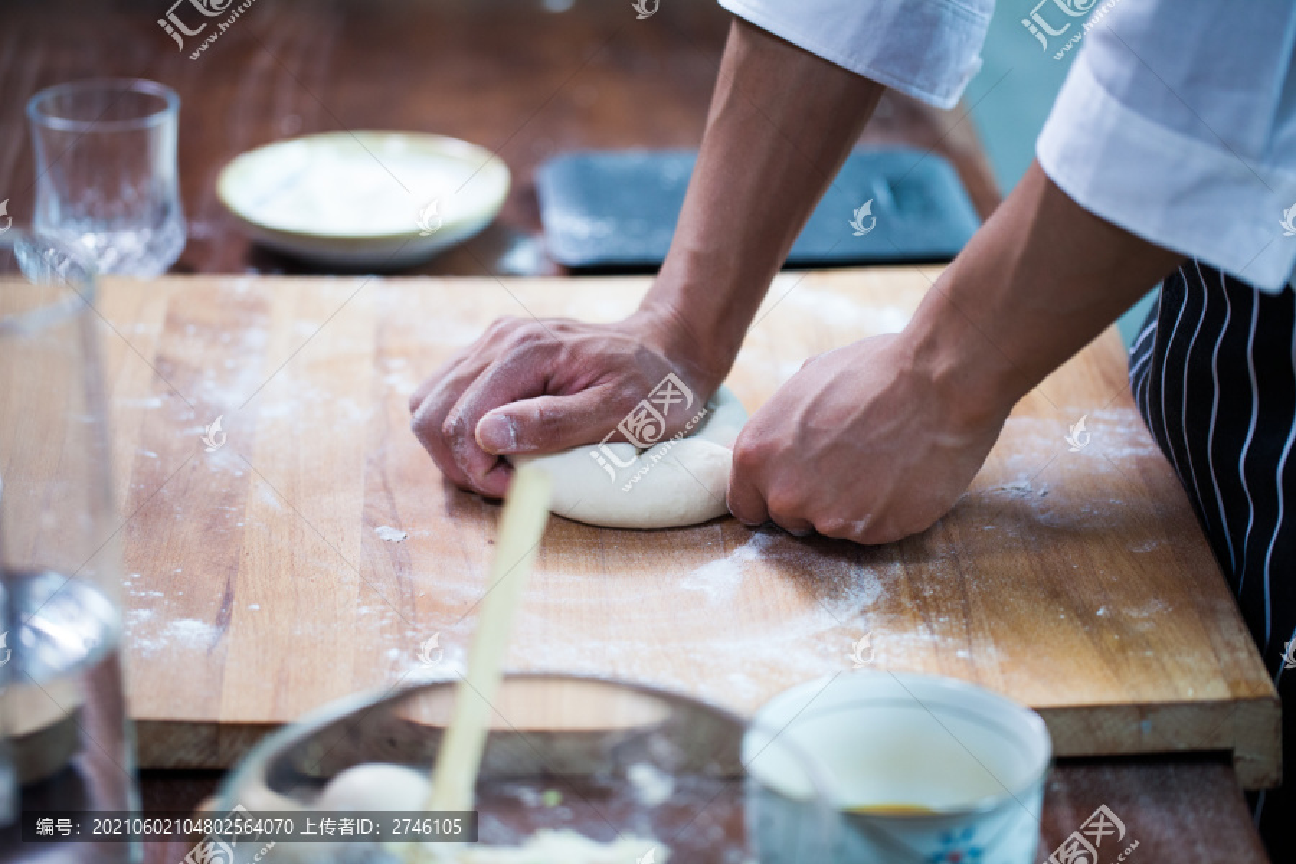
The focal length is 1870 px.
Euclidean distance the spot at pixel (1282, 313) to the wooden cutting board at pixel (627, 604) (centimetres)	30.6
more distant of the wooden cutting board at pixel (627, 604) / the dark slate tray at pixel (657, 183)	dark slate tray
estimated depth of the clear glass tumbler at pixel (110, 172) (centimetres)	107.1
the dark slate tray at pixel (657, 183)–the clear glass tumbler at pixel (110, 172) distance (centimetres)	32.9
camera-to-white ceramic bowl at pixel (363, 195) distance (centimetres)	114.9
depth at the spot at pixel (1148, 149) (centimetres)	71.3
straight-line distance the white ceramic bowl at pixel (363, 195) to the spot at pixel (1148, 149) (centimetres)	57.0
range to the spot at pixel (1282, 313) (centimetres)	79.5
